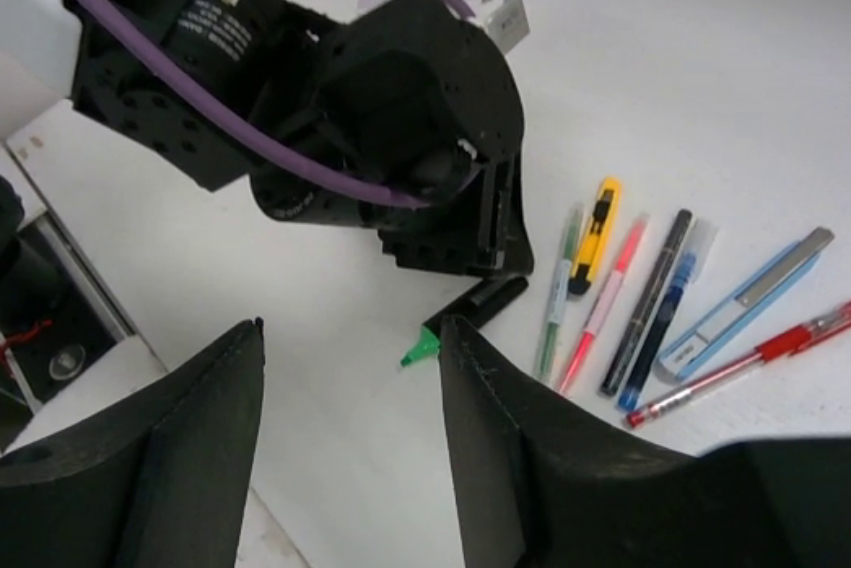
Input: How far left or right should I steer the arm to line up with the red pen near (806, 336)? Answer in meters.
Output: 0.248 meters right.
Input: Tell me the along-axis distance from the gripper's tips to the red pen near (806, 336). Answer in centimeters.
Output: About 10.8 centimeters.
